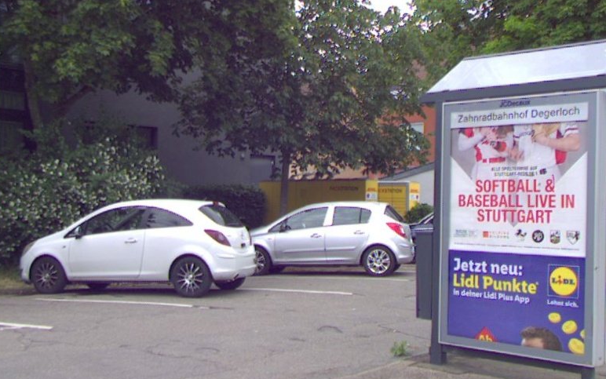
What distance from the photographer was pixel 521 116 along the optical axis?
646 centimetres

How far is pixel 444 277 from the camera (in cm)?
684

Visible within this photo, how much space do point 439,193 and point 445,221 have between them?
254mm

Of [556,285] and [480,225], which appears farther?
[480,225]

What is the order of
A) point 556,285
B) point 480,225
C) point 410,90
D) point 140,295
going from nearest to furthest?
point 556,285
point 480,225
point 140,295
point 410,90

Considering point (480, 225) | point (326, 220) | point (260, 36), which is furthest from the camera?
point (260, 36)

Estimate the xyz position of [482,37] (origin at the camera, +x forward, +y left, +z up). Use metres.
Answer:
(35.55, -7.89, 6.49)

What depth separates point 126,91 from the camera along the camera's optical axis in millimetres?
22812

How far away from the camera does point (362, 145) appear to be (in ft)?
73.1

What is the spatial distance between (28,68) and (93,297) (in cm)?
747

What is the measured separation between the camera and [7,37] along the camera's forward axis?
1415cm

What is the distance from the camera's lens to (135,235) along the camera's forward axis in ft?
38.4

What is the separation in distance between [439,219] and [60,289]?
728cm

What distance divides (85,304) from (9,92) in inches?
503

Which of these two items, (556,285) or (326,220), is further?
(326,220)

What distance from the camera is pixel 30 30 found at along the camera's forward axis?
1363 cm

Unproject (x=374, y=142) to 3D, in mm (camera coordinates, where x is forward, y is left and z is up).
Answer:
(20192, -1812, 1155)

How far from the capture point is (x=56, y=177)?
14.2 metres

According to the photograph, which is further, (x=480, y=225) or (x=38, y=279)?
(x=38, y=279)

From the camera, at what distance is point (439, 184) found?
274 inches

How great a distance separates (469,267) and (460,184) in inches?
27.2

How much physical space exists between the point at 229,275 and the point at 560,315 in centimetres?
616

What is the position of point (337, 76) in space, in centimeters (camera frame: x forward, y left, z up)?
(1957, -85, 270)
